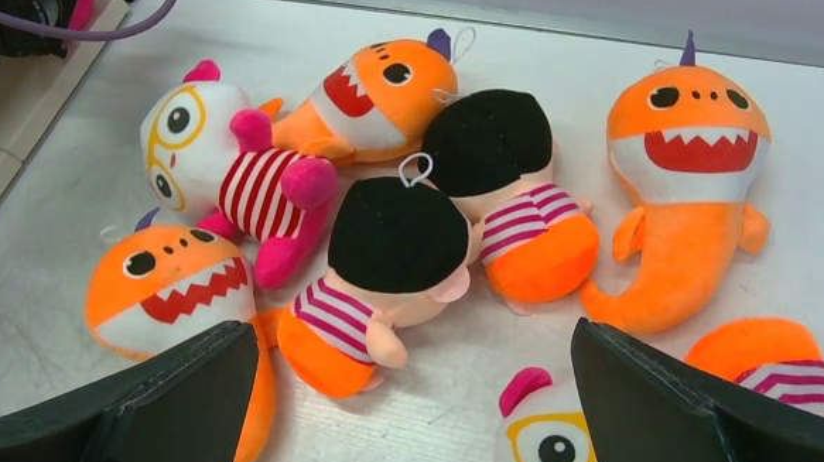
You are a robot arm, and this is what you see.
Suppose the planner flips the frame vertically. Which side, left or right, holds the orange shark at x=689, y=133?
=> right
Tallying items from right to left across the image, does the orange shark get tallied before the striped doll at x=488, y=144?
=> yes
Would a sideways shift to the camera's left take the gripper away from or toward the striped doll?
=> away from
